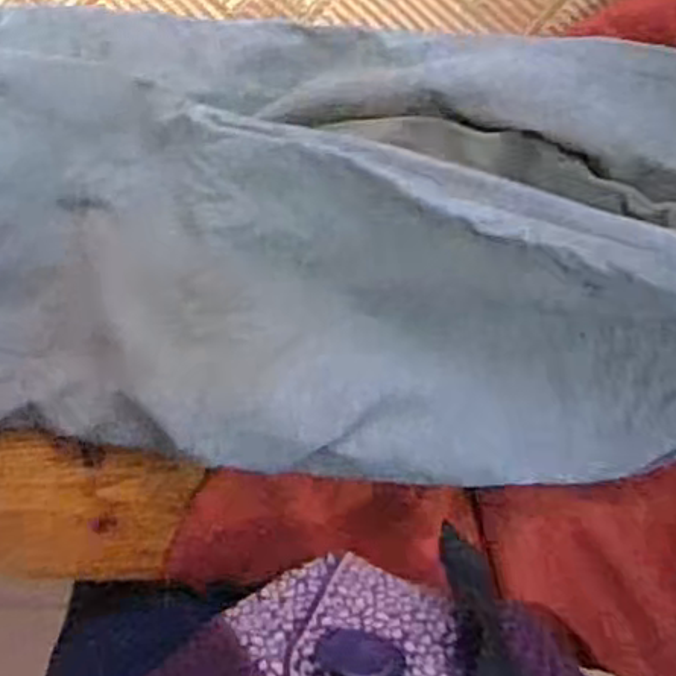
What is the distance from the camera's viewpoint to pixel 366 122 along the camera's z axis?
0.539 m

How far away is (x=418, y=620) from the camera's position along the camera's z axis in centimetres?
47.4

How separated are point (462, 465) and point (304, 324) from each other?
0.389ft

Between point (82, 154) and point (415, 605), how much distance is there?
1.003 feet

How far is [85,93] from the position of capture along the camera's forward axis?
0.536 meters

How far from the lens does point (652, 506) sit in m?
0.611

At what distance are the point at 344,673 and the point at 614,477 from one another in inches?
9.37

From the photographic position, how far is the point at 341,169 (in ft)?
1.753

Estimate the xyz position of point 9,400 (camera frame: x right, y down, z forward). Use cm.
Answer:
(-19.7, 3.8, 55.8)

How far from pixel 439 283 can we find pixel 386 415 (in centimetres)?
8.2

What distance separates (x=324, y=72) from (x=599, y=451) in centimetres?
26.7

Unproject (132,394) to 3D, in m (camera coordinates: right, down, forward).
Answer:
(-0.123, 0.034, 0.566)

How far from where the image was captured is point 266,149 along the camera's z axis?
0.530 meters

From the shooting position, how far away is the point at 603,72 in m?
0.535

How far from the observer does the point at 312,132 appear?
1.751 ft

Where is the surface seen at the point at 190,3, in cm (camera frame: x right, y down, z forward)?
(-9.1, -21.0, 57.7)

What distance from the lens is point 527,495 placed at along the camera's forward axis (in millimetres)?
610

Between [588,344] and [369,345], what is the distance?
0.118m

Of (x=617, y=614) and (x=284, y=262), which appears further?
(x=617, y=614)
